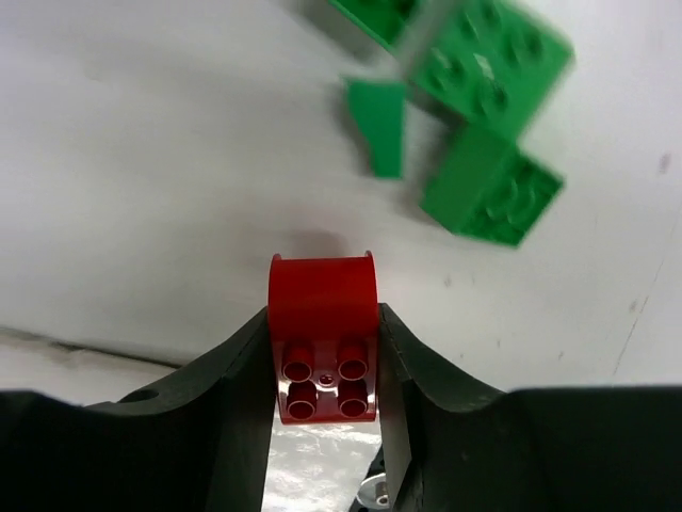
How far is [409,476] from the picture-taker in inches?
2.81

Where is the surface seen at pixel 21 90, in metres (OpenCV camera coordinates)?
(-0.106, -0.056, 0.137)

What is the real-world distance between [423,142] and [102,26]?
111 millimetres

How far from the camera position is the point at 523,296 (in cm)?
18.5

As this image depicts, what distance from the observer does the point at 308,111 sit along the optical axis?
5.74 inches

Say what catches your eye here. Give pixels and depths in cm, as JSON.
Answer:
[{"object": "red brick", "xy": [323, 304], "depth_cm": 12.1}, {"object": "green bricks", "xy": [490, 192], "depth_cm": 13.5}]

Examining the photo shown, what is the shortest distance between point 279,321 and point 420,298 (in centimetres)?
8.0

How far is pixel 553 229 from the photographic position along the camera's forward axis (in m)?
0.172

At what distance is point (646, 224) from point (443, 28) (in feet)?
0.399

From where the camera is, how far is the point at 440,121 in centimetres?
14.9

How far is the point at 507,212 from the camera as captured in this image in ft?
0.486

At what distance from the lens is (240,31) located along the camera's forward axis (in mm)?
133

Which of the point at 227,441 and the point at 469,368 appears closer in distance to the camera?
the point at 227,441

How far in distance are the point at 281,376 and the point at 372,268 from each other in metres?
0.043

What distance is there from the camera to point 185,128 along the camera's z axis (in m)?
0.146

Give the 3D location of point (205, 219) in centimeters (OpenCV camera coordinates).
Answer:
(-5.3, -1.5, 16.1)

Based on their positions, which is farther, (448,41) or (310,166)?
(310,166)
